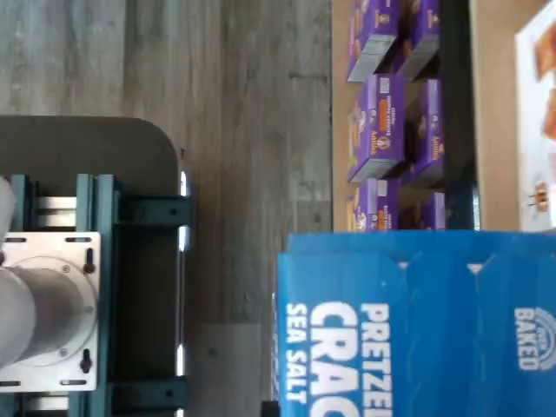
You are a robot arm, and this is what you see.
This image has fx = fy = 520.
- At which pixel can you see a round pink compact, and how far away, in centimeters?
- I can't see the round pink compact here.
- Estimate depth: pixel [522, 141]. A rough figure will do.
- 35 cm from the camera.
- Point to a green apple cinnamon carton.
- I don't see any green apple cinnamon carton in this image.
